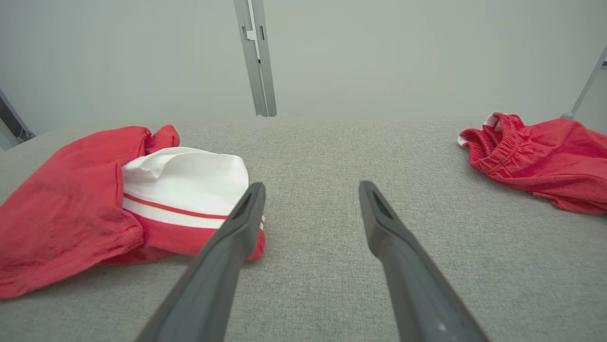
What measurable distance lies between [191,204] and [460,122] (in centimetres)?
42.9

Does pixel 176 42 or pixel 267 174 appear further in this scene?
pixel 176 42

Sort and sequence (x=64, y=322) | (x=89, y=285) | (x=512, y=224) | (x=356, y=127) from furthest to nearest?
(x=356, y=127) > (x=512, y=224) > (x=89, y=285) > (x=64, y=322)

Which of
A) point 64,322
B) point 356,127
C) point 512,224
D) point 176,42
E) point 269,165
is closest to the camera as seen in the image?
point 64,322

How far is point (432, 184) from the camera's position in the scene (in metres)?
0.258

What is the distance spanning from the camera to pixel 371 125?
1.300ft

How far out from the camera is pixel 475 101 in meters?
0.725

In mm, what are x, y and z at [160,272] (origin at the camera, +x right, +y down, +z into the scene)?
(-120, 85, 194)

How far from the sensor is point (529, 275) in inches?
6.86

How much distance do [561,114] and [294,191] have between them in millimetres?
982

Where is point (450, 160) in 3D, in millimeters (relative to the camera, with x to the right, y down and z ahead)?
(183, -12, 294)

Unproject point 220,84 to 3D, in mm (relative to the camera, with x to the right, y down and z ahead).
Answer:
(-270, -280, 762)

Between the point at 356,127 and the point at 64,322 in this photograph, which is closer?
the point at 64,322

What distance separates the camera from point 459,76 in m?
0.686

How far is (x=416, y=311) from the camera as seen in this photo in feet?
0.198

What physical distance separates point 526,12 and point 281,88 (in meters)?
0.693

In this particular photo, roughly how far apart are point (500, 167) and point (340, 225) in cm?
17.9

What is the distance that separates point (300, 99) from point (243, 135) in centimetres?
43.6

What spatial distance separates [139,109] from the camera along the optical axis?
83.9 centimetres

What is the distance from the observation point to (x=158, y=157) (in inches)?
8.42

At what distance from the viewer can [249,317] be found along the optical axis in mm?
165

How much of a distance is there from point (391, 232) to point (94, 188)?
217 millimetres

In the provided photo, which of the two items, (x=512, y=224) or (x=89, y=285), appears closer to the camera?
(x=89, y=285)
